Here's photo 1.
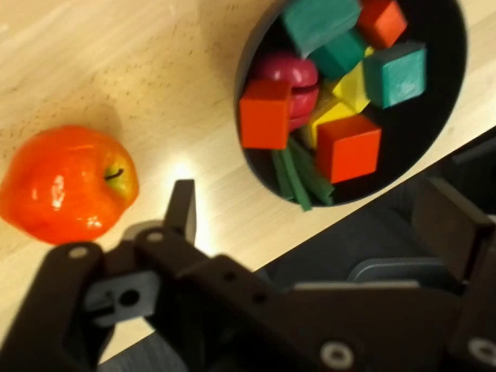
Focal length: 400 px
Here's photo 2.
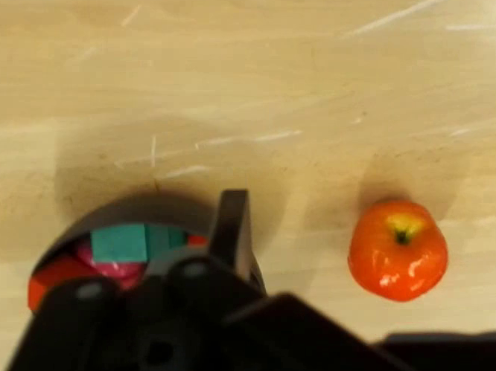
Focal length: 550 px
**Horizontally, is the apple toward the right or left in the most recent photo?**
right

